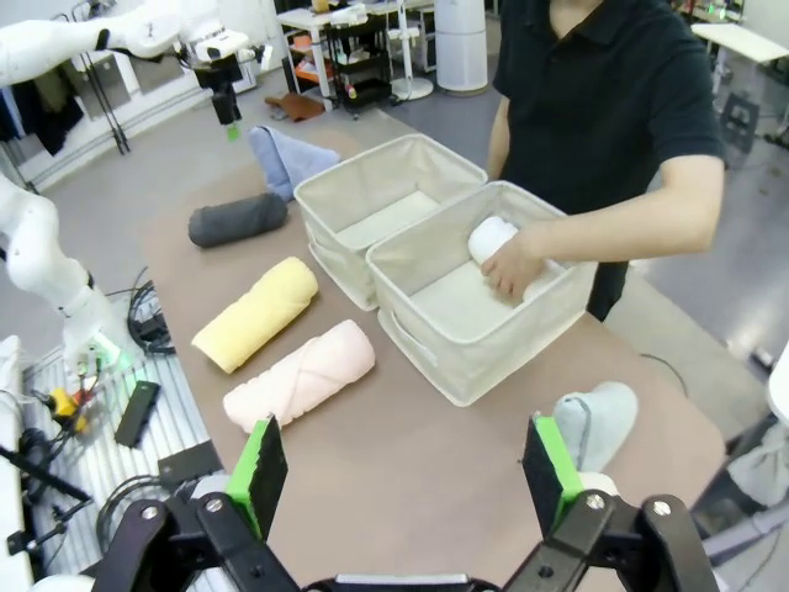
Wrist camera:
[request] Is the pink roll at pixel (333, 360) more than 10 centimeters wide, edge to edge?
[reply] nope
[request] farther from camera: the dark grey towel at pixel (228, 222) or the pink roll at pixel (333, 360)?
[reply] the dark grey towel
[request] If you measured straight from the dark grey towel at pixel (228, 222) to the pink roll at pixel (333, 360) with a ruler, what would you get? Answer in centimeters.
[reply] 43 centimeters
